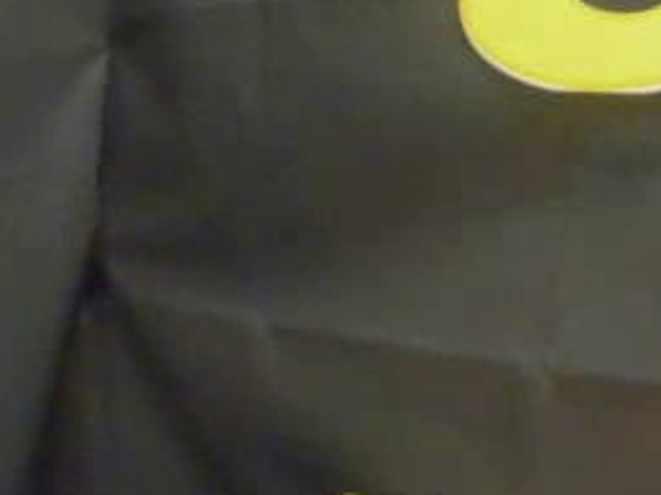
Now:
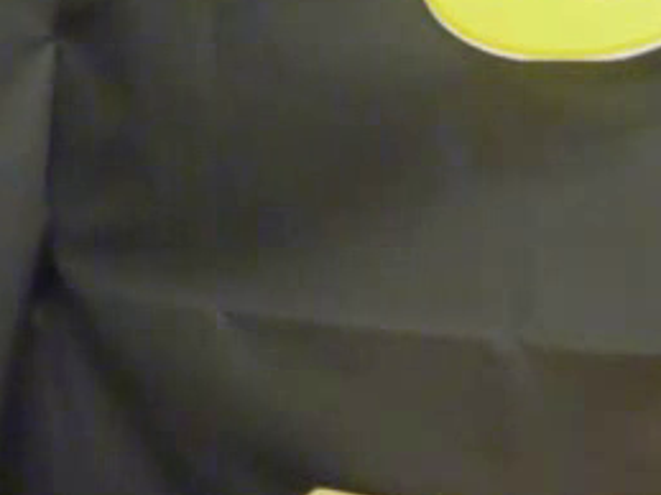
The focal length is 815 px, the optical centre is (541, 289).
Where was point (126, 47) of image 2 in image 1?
[174, 62]
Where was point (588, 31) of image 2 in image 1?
[622, 64]
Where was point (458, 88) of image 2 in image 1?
[496, 113]
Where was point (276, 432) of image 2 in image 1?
[313, 442]
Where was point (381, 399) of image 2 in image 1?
[412, 414]
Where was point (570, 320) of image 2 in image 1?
[596, 345]
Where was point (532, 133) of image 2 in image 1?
[565, 162]
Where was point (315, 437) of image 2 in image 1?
[350, 448]
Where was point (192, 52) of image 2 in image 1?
[239, 70]
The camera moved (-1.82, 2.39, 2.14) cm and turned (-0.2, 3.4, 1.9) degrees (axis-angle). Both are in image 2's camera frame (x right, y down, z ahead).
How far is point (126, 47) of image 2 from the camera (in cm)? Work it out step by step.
In image 1: (174, 62)
Lens distortion: too large to triangulate
Estimated depth ~ 85.4 cm
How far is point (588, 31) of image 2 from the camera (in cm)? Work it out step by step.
In image 1: (622, 64)
Lens distortion: too large to triangulate
Estimated depth ~ 71.5 cm
